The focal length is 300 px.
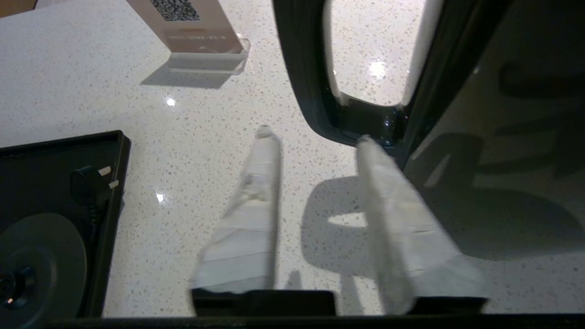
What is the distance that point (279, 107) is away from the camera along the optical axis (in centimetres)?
30.0

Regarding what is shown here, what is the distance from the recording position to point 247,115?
307 millimetres

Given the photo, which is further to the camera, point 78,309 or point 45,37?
point 45,37

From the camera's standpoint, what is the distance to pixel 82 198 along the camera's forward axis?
10.73 inches

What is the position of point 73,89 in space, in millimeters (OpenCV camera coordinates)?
(-287, -98, 383)

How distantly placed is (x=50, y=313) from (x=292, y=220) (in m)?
0.226

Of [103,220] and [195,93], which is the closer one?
[103,220]

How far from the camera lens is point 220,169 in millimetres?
292

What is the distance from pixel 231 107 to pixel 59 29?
33.7 cm

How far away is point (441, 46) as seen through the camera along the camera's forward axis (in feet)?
0.336

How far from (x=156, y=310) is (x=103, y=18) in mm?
404

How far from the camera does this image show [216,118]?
315mm

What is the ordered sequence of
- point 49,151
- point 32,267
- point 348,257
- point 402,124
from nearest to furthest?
point 402,124, point 348,257, point 32,267, point 49,151

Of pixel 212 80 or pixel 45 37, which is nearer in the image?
pixel 212 80

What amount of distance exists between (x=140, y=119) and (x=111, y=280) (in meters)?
0.173

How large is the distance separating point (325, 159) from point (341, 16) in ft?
0.545

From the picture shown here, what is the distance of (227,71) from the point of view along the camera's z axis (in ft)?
1.092

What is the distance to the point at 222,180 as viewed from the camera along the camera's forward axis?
0.287 m

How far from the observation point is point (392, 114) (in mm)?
175

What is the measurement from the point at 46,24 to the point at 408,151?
1.835ft

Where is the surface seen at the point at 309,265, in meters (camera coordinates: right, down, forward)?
(0.012, 0.082, 0.242)

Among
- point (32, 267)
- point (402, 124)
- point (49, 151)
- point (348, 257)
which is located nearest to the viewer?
point (402, 124)

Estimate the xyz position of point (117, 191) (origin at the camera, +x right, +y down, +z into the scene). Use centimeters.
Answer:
(-18.0, 2.8, 29.9)
